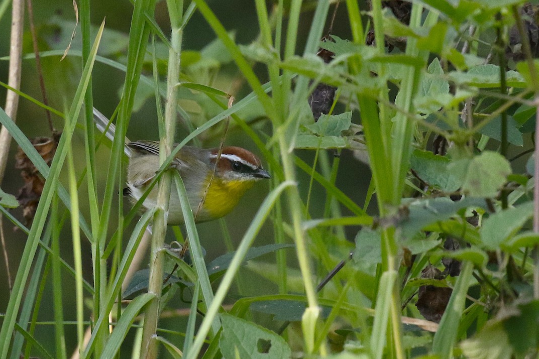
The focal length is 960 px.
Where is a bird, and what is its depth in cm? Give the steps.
Position in the image: (192, 172)
Endpoints: (97, 128), (270, 177)
Apparent span = √((270 - 97)² + (177 - 128)²) = 180 px
Physical span ≈ 12.0 cm
Depth = focal length × physical span / apparent span = 960 × 12.0 / 180 = 64.0 cm
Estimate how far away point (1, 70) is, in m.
0.844
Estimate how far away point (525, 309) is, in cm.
27.5
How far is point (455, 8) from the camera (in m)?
0.273
